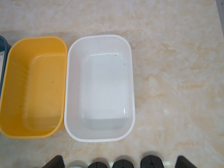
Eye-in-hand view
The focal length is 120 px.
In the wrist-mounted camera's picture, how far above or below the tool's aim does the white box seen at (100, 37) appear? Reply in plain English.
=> Nudge it 8.2 centimeters up.
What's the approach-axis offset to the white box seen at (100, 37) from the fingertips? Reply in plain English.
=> 27.6 centimeters along the approach axis.
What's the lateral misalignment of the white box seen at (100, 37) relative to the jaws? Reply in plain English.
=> Around 5.2 centimeters to the left.
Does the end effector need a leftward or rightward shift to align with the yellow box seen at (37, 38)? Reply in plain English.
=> Easy: left.
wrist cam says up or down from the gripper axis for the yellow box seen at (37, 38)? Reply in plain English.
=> It has to go up to point at the yellow box seen at (37, 38).
